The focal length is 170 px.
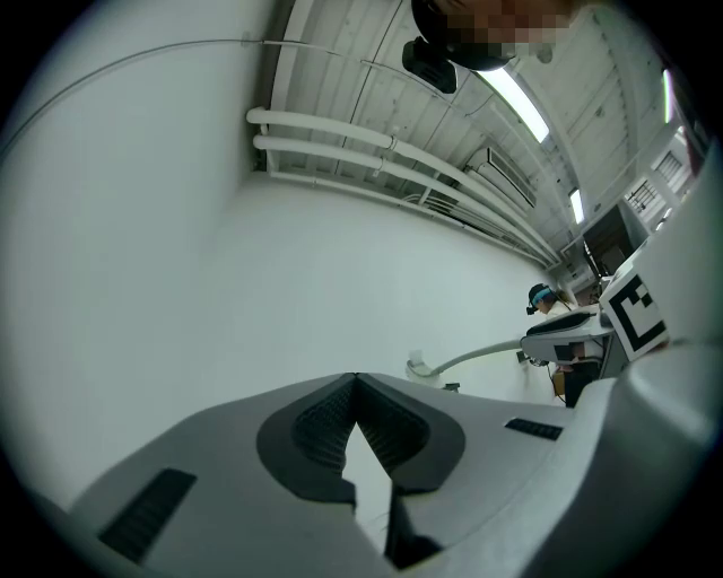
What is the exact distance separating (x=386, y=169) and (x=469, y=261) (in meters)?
1.074

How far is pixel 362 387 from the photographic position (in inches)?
3.80

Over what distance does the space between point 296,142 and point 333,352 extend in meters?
1.241

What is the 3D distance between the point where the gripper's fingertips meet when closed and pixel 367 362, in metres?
0.635

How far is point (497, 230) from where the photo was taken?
6.293ft

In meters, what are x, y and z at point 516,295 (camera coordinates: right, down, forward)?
(1.721, 0.066, 1.493)

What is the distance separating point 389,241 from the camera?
1.144m

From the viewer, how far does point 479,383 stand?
808mm

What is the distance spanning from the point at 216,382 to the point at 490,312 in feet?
5.619

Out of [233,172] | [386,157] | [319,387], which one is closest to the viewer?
[319,387]

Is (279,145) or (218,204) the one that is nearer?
(218,204)

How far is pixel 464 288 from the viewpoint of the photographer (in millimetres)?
1180

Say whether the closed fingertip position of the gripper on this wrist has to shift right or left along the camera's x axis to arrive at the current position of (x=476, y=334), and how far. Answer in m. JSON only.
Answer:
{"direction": "right", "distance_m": 0.756}

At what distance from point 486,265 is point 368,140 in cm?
156.2

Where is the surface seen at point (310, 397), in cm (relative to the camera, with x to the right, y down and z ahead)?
(-2.5, 5.4, 7.4)

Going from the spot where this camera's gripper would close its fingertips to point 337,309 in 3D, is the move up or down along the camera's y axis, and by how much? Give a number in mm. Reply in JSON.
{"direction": "down", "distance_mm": 41}

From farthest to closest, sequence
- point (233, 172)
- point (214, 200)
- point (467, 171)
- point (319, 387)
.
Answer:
1. point (467, 171)
2. point (233, 172)
3. point (214, 200)
4. point (319, 387)

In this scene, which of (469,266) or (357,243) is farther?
(469,266)

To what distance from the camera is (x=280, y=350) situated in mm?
603

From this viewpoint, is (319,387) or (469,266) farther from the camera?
(469,266)

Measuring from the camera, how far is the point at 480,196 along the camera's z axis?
143.9 centimetres

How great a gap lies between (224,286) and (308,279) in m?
0.390

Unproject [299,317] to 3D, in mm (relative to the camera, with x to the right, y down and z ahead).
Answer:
(-255, 121, 694)

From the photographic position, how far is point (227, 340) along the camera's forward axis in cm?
54.7

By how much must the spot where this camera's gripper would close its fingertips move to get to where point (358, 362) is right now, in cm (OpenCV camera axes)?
(-1.5, 25.4, 56.8)

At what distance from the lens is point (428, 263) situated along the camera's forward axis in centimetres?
117.1

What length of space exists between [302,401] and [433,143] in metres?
1.936
